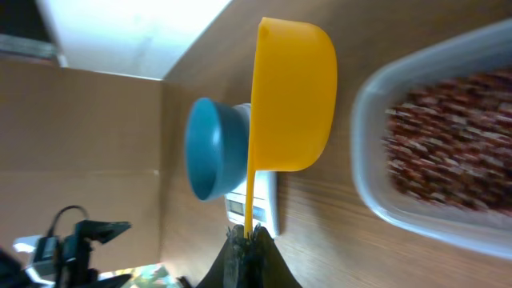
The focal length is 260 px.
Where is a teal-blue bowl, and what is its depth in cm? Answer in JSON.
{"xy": [221, 158], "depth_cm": 35.8}
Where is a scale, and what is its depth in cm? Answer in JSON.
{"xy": [266, 178], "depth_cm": 40.7}
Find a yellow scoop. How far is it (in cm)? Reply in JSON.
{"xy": [294, 78], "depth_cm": 10.1}
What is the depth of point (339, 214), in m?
0.312
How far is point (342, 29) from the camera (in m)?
0.318
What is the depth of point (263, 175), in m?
0.412
